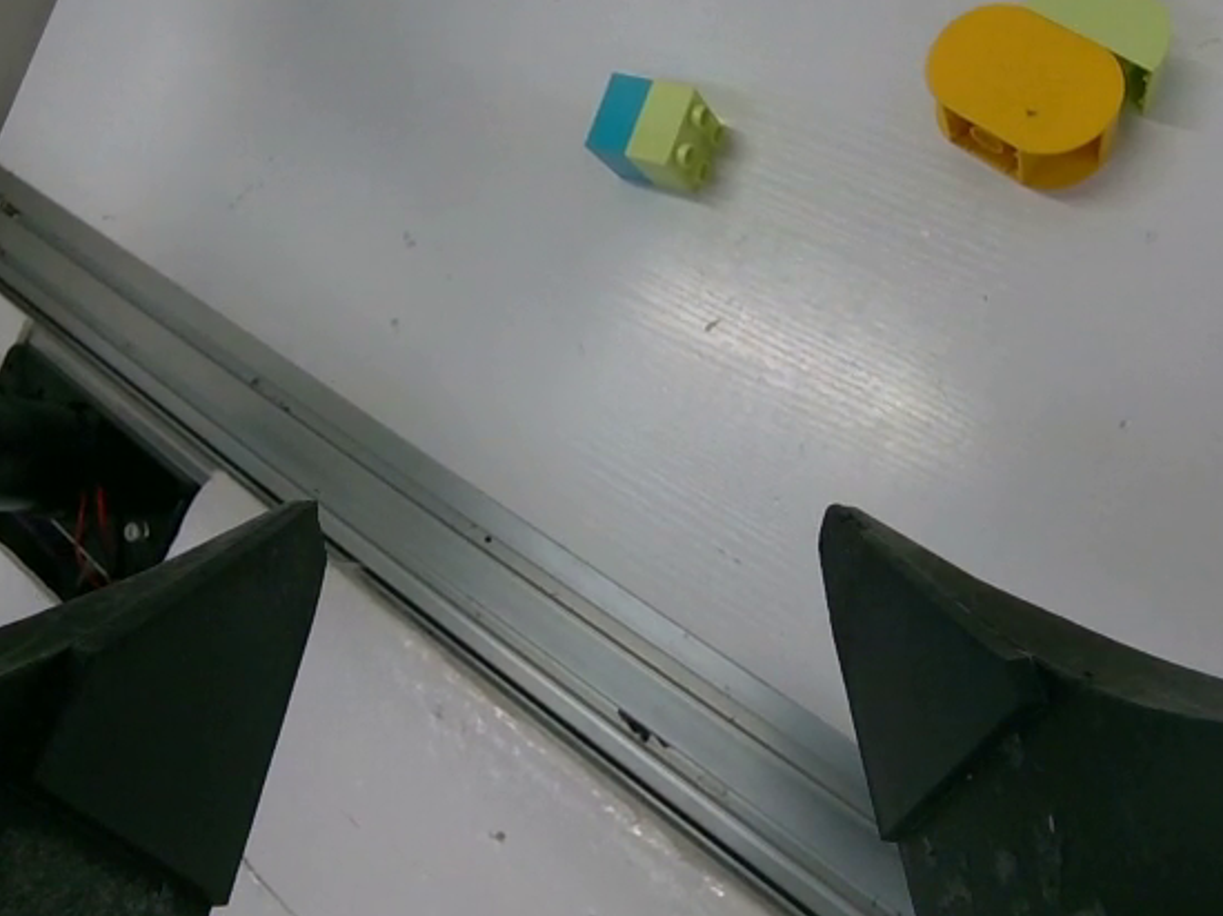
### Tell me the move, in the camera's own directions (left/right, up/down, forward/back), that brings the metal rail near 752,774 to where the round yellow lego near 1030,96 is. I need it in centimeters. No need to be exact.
8 to the right; 23 up; 4 back

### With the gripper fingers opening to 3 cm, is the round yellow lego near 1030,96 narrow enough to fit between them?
no

